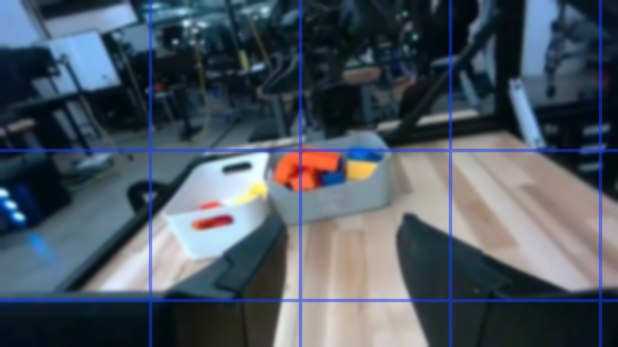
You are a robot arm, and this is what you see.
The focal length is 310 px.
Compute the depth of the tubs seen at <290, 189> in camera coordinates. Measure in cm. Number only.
47.3
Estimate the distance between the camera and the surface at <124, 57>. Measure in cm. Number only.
418.3
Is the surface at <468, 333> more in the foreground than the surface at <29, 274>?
Yes.
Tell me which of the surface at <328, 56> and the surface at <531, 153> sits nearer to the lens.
surface at <328, 56>
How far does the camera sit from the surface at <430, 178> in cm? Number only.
54.1
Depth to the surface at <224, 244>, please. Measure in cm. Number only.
43.7
